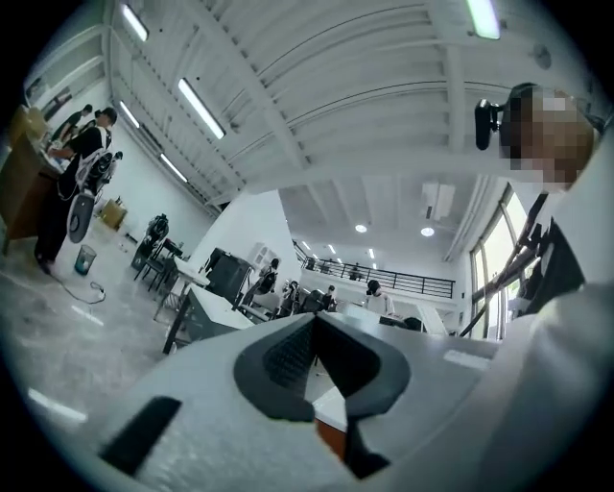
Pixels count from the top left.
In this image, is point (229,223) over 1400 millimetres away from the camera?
Yes.
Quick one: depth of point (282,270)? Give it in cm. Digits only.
539.5
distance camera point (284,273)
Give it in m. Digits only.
5.509
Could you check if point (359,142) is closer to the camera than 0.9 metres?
No.
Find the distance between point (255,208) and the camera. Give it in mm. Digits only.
4008
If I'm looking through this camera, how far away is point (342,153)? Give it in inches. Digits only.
71.0
